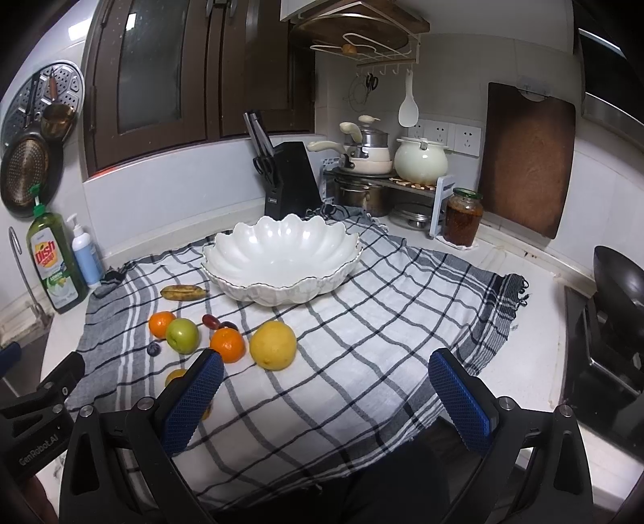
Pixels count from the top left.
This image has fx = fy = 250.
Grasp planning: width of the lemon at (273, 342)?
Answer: approx. 0.053 m
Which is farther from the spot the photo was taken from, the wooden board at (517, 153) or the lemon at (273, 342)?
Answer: the wooden board
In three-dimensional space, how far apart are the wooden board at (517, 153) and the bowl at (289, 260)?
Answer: approx. 0.658 m
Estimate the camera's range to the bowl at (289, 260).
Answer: approx. 0.505 m
